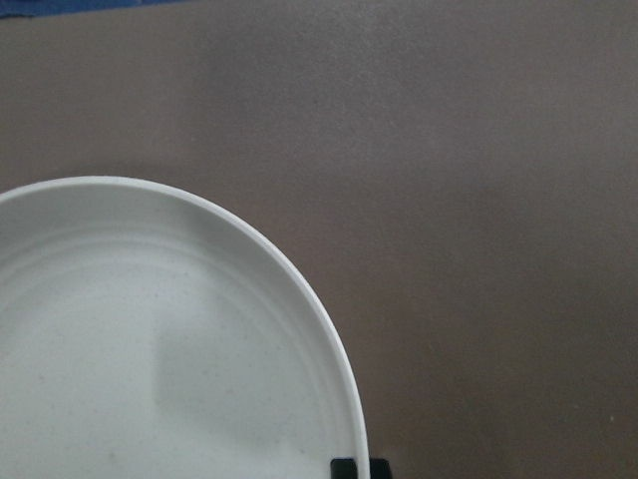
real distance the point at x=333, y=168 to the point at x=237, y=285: 5.9 centimetres
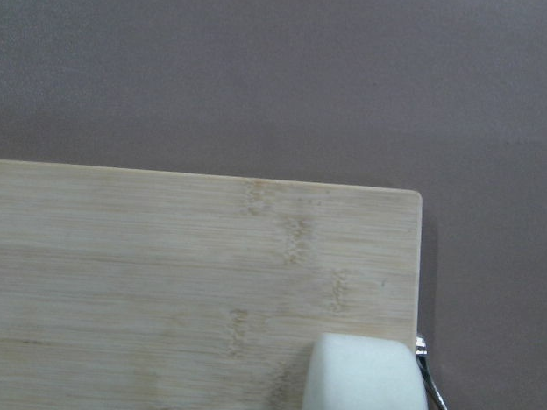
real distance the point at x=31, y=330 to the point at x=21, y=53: 12.8 centimetres
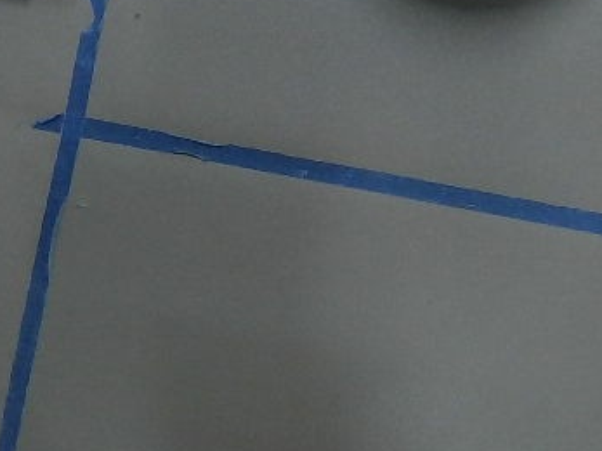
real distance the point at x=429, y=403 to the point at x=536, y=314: 6.5 centimetres
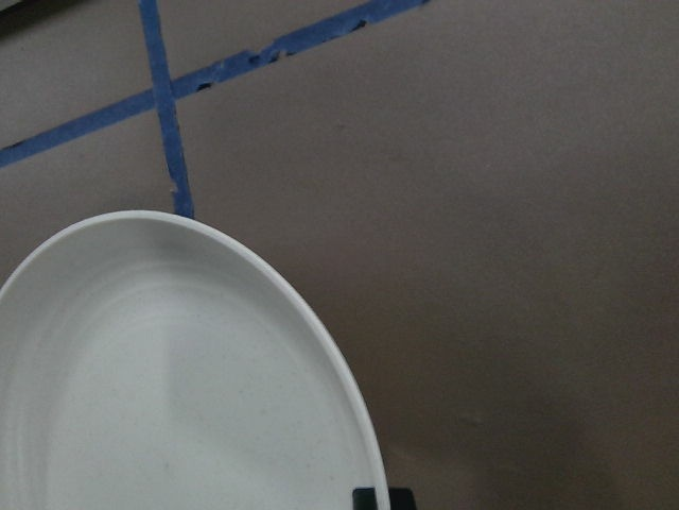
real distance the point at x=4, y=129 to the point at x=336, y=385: 22.7 centimetres
